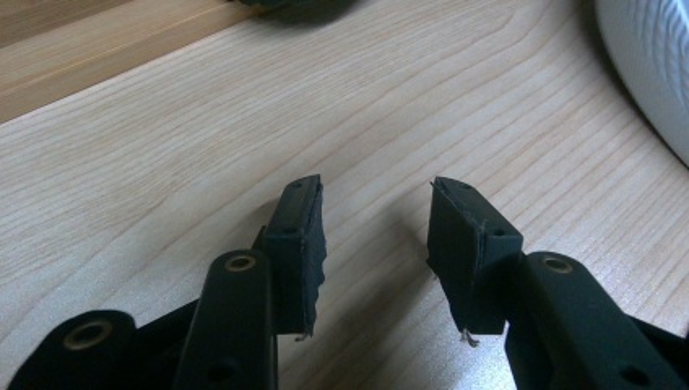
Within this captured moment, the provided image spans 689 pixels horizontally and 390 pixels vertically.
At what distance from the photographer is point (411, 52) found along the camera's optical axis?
0.477ft

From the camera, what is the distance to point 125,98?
12.7 centimetres

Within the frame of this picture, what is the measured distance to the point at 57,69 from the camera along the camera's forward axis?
122 mm

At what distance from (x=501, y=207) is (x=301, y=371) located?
0.08 metres

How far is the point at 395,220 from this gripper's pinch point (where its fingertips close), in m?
0.007

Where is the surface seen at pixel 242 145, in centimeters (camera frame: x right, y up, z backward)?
(-3.5, 1.7, -12.2)

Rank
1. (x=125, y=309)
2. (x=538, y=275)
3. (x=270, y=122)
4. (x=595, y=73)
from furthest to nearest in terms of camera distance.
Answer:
(x=595, y=73)
(x=270, y=122)
(x=125, y=309)
(x=538, y=275)

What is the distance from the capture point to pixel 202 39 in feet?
0.46

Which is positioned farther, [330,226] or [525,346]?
[330,226]

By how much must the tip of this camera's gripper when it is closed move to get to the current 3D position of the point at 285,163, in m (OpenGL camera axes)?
(-0.030, 0.018, -0.007)

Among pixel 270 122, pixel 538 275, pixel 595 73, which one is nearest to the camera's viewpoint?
pixel 538 275

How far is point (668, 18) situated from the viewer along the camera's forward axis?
0.384ft

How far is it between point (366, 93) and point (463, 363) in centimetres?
9.7

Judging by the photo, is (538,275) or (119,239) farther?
(119,239)

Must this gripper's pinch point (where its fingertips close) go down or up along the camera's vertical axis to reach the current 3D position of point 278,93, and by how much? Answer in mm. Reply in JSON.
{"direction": "up", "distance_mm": 46}

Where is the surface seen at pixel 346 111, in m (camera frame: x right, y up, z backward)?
(0.001, 0.031, -0.131)

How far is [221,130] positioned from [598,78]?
0.505 ft

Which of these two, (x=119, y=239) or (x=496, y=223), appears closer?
(x=496, y=223)

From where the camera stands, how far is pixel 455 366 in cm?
9.8

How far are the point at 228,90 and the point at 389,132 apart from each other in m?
0.06

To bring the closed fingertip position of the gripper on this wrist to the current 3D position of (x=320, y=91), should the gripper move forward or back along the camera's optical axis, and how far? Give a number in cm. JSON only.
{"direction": "forward", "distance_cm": 2.1}

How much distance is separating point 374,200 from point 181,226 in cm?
6.2

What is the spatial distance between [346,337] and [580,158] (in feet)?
0.35

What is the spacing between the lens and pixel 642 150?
133 mm

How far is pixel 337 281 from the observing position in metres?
0.10

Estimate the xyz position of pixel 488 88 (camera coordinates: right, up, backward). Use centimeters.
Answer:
(5.7, 4.3, -14.0)

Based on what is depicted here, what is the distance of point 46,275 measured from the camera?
101 mm
